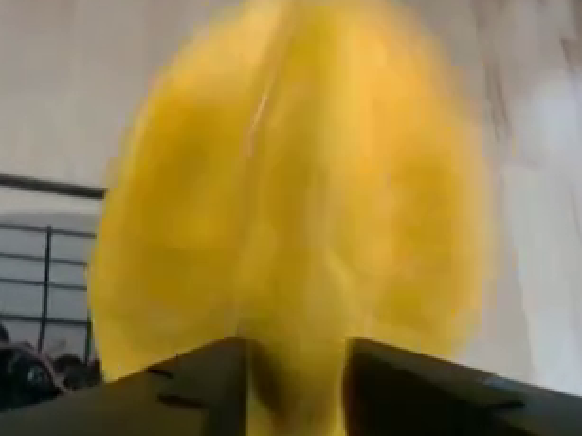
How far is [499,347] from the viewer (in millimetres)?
460

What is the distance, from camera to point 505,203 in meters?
0.510

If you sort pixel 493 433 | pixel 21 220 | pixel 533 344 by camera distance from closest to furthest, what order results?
pixel 493 433, pixel 21 220, pixel 533 344

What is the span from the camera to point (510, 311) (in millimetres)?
477

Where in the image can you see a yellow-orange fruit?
[287, 228]

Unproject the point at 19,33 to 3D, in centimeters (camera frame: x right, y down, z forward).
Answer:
(-18.9, -12.9, 42.1)

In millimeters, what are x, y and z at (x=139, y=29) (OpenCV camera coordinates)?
(-113, -138, 453)

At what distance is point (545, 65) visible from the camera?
1.951 ft

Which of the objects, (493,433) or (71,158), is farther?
(71,158)

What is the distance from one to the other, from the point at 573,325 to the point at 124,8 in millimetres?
422

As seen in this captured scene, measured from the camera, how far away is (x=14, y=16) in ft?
1.388

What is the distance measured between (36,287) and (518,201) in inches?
14.82

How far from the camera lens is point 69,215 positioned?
0.390 m

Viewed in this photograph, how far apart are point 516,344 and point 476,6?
1.036ft

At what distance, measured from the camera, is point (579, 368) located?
18.84 inches

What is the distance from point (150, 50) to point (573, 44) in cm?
41.6

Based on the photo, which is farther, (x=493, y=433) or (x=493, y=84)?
(x=493, y=84)

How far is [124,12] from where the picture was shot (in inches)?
17.86
